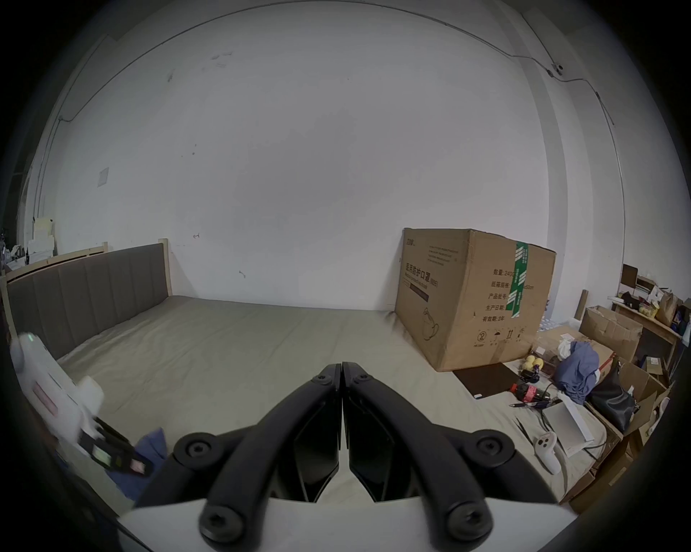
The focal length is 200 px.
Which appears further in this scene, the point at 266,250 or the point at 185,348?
the point at 266,250

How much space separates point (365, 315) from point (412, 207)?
0.677 m

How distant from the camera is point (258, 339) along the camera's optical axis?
0.756 meters

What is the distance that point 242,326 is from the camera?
0.836 m

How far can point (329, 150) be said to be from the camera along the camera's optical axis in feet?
3.270

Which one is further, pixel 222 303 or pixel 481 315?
pixel 222 303

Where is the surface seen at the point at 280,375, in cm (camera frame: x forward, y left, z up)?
(56.8, 20.2, -30.6)

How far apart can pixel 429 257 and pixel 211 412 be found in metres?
0.917

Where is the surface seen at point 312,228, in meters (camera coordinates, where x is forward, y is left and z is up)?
(1.092, 0.180, 0.267)

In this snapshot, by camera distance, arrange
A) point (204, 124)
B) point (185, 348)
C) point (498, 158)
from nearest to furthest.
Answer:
point (185, 348) → point (204, 124) → point (498, 158)

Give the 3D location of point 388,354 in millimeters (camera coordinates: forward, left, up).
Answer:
(737, -165, -298)

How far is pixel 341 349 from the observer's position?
75.8cm

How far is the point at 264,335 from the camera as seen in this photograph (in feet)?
2.585

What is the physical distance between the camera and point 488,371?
60.4 cm

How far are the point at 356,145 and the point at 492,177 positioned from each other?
960 millimetres

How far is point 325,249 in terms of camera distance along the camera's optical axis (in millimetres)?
1123

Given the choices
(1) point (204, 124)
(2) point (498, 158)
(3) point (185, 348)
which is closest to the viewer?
(3) point (185, 348)

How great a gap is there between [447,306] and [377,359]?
1.030ft

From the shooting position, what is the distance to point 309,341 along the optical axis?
0.785 metres

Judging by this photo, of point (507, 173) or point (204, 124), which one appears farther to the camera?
point (507, 173)

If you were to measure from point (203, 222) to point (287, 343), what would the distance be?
0.913 m

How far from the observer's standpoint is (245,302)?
45.76 inches

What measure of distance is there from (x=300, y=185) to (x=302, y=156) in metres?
0.171
